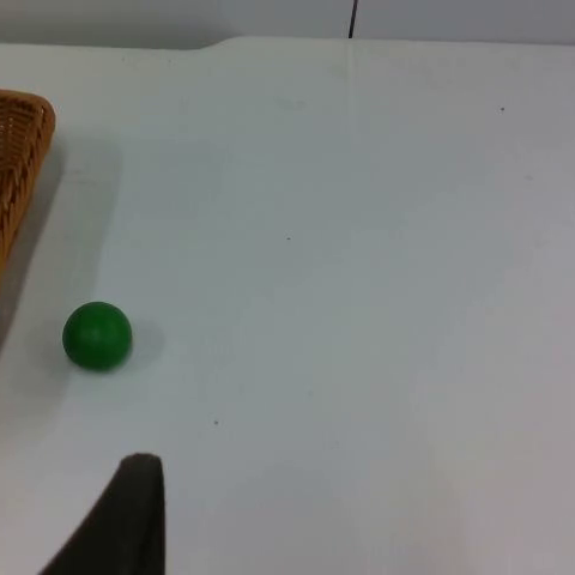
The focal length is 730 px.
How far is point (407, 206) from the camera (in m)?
0.571
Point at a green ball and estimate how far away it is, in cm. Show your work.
Pixel: (98, 334)
Edges: (62, 337), (132, 337)
Span in the image = 132 − 62 = 70 px
Actual span ≈ 4.3 cm
Depth = focal length × actual span ÷ span in the image = 730 × 4.3 ÷ 70 = 44.8 cm
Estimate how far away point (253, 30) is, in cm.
74.4
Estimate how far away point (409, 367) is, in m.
0.466
